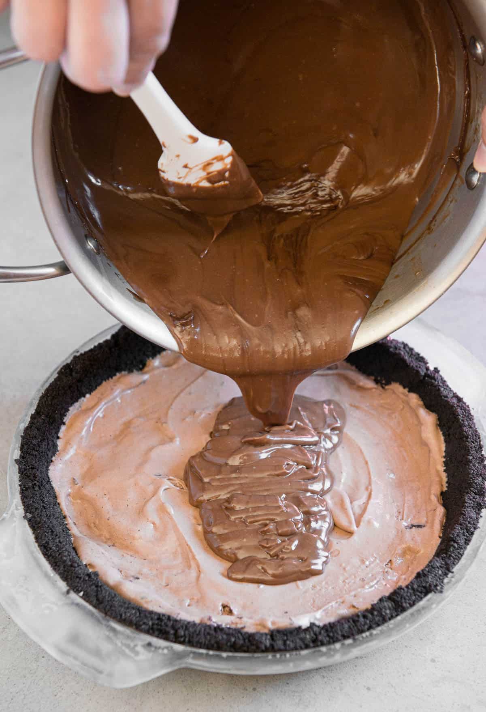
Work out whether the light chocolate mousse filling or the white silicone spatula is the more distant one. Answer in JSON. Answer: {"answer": "light chocolate mousse filling"}
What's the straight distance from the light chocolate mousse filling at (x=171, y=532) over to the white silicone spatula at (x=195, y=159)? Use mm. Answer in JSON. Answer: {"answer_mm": 212}
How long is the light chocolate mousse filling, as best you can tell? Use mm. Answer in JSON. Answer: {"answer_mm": 221}
